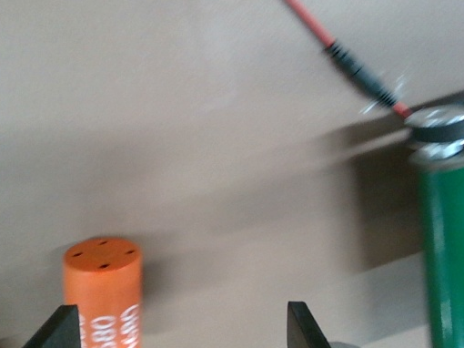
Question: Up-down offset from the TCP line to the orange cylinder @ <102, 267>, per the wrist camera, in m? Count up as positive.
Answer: +0.007

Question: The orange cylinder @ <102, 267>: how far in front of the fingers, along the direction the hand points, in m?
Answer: 0.041

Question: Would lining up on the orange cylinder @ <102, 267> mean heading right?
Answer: No

